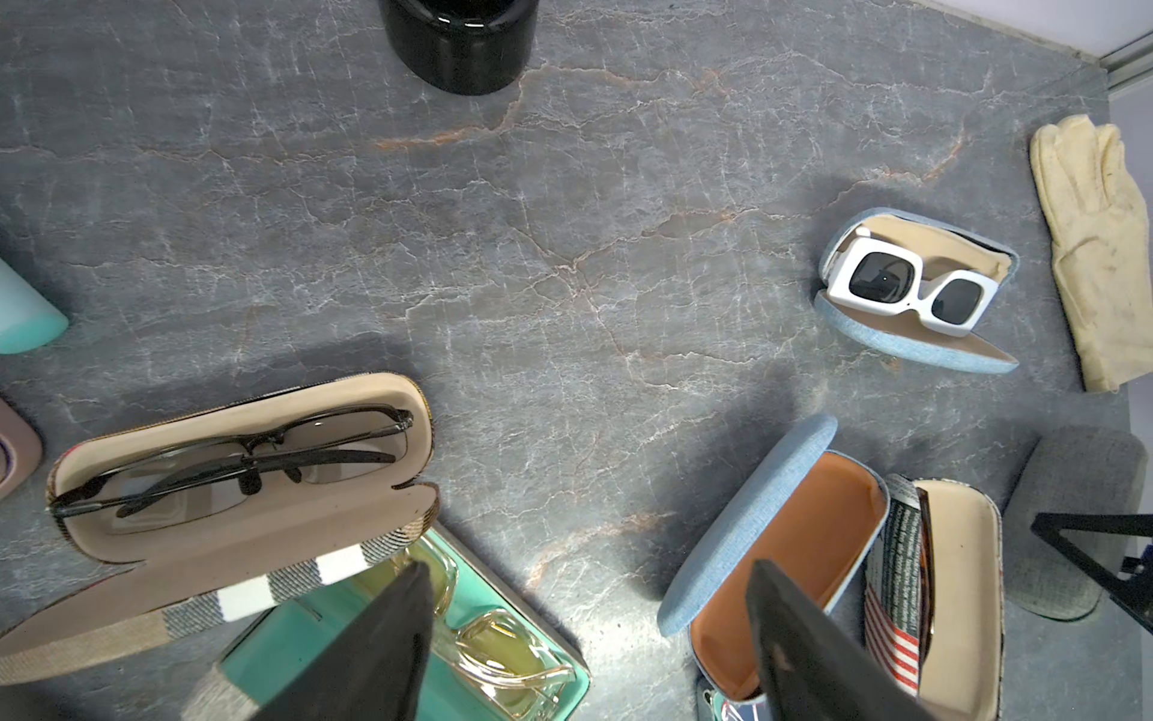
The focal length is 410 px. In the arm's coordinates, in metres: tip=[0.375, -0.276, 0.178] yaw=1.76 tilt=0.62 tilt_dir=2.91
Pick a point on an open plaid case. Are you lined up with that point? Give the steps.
Open plaid case: pixel (259, 529)
Where the gripper would land, going straight down: (506, 469)
Offset right in the image ~ -0.121 m
Offset up in the image ~ -0.019 m
Image right, in the arm's axes = (cos(yaw), sin(yaw)) = (cos(1.76), sin(1.76)) = (-0.188, 0.982)
Image up, in the arm's axes = (-sin(yaw), cos(yaw)) = (-0.982, -0.188)
Move = offset right * image right + offset up * image up = -0.121 * (-0.188, 0.982) + (-0.019) * (-0.982, -0.188) = (0.041, -0.115) m
New position = tip + move = (0.375, -0.276) + (0.041, -0.115) = (0.416, -0.391) m
Length of the move = sqrt(0.041**2 + (-0.115)**2) = 0.122 m
Lined up (within 0.02 m)? 0.122 >= 0.02, so no
